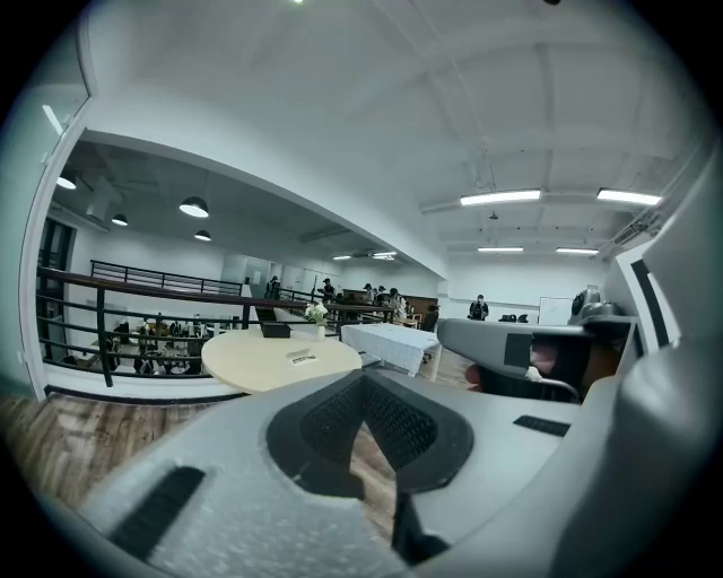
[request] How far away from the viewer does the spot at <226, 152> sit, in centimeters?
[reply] approximately 104.0 centimeters
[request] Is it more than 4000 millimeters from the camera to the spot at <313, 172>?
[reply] no
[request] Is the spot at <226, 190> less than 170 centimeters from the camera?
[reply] no
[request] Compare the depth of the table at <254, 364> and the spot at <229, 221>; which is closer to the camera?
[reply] the table at <254, 364>
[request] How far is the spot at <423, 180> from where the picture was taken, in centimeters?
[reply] approximately 287.4 centimeters
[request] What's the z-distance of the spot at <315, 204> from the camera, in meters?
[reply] approximately 1.819 meters
